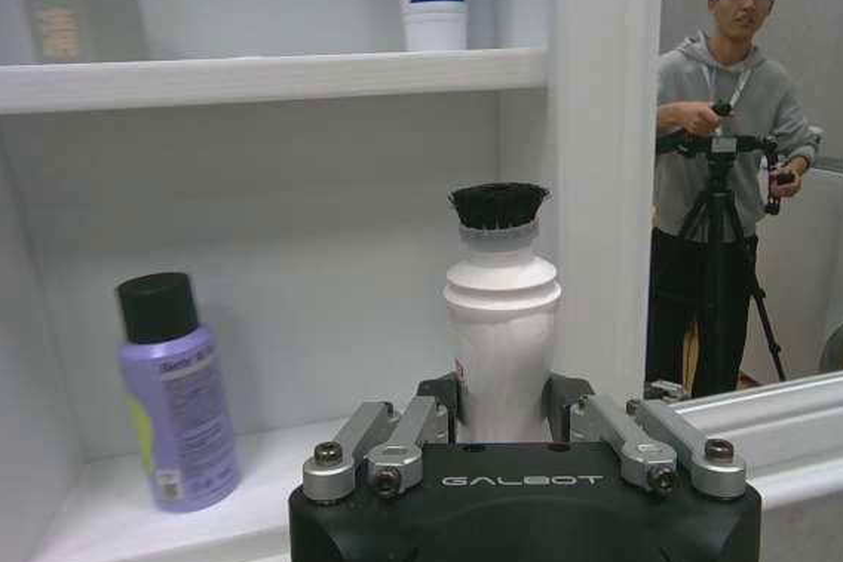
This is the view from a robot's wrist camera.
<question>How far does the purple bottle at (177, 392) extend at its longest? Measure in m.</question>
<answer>0.126 metres</answer>
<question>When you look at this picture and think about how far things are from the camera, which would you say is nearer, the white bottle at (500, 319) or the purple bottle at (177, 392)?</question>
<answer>The white bottle</answer>
